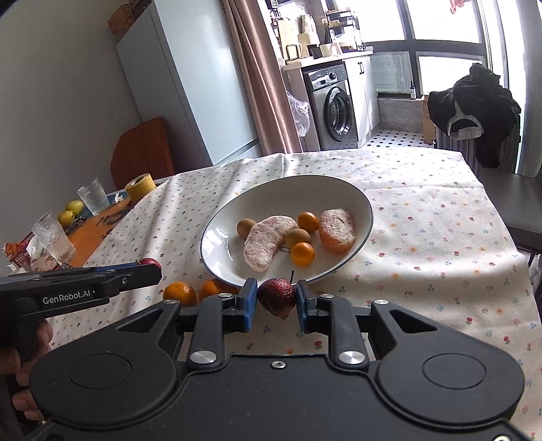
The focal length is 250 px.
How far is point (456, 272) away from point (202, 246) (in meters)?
0.28

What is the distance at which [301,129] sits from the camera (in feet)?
5.07

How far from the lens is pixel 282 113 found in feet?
4.26

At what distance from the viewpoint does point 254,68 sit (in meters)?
1.09

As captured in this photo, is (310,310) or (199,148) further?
(199,148)

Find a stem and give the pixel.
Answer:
(292, 276)

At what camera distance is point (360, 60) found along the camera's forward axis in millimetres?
1972

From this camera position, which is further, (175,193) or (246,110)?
(246,110)

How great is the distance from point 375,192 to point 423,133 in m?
2.46

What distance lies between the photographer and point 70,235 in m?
0.59

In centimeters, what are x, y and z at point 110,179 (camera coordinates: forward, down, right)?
(120.7, -25.3, -96.7)

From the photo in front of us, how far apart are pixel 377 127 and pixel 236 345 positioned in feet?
9.24

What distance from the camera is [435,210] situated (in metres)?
0.29

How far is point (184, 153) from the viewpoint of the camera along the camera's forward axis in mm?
1161

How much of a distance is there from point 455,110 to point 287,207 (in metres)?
1.00

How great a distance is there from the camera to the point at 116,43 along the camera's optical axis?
37.59 inches

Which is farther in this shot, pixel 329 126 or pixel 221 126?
pixel 329 126

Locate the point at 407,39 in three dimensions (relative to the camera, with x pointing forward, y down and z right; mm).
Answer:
(1797, -1859, 1312)
